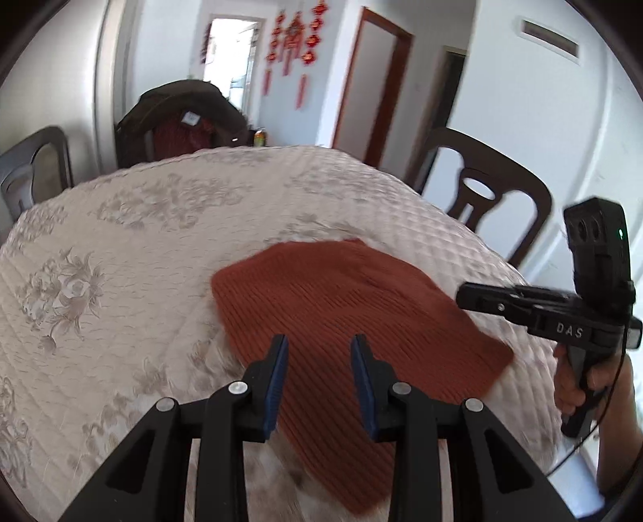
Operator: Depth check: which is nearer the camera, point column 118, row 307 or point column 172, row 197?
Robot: That would be point column 118, row 307.
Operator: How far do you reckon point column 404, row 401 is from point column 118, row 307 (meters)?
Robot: About 0.24 m apart.
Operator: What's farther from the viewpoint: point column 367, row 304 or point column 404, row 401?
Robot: Probably point column 367, row 304.
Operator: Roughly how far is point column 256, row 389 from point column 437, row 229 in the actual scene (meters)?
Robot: Close to 0.40 m.
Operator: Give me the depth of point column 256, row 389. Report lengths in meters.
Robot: Roughly 0.08 m from the viewpoint.
